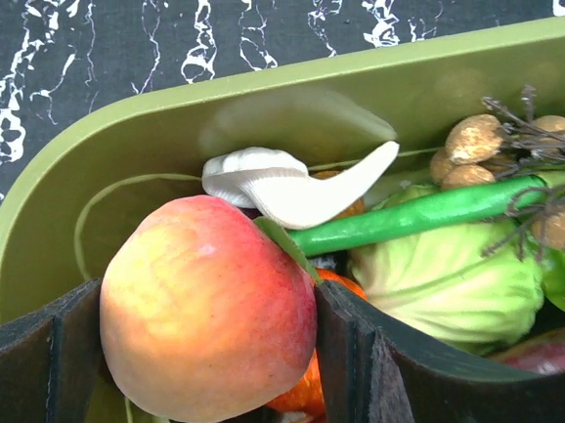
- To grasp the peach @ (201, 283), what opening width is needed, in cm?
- I'd say 6.5 cm.
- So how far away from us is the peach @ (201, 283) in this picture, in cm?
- Somewhere near 11.5 cm.
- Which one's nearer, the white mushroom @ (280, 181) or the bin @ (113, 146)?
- The bin is closest.
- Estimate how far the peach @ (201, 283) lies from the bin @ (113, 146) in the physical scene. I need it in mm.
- Somewhere around 80 mm.
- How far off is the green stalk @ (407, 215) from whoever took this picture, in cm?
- Somewhere near 20.0 cm.
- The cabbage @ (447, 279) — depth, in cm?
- Looks like 20.0 cm.
